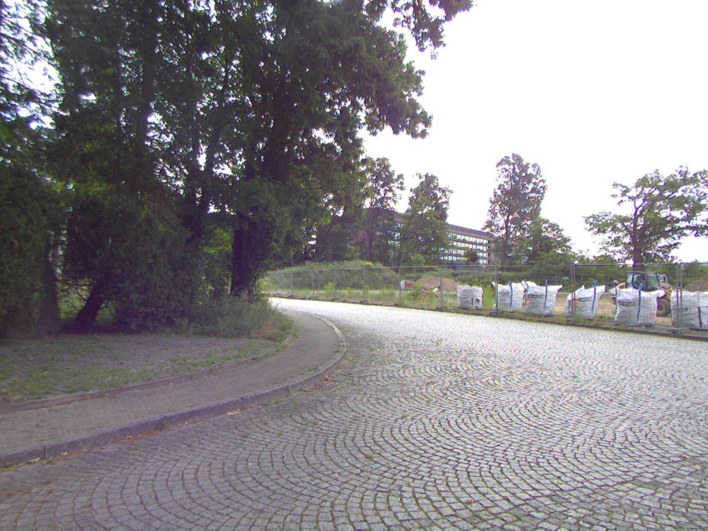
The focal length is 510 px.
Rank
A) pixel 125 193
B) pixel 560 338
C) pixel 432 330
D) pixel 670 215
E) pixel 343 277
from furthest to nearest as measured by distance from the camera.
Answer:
1. pixel 670 215
2. pixel 343 277
3. pixel 432 330
4. pixel 560 338
5. pixel 125 193

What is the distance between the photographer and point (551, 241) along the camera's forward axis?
8164cm

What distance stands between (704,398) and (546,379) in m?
1.93

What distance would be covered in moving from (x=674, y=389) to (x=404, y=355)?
457cm

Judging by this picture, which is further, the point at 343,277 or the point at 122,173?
the point at 343,277

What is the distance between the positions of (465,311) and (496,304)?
1515 millimetres

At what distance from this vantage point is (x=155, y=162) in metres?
12.1

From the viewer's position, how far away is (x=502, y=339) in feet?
41.9

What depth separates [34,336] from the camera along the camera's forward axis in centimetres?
1039

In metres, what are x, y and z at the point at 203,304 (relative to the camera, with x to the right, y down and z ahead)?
(-4.23, 1.06, 14.04)

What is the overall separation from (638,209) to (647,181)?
7579mm

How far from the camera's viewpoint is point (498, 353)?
1055cm

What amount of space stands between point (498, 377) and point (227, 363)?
4.41 metres

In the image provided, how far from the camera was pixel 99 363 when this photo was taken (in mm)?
7661

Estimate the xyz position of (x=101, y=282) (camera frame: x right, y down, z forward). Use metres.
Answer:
(-5.85, 0.37, 11.39)

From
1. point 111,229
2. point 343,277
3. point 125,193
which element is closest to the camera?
point 111,229

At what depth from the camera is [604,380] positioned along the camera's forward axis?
8.08 m

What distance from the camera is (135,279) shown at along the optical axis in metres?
11.5

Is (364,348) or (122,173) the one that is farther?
(122,173)

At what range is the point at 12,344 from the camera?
9066 millimetres

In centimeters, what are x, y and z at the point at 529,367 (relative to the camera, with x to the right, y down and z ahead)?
(295, 167, 895)

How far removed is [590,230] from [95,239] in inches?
3304

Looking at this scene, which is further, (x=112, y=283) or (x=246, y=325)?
(x=246, y=325)
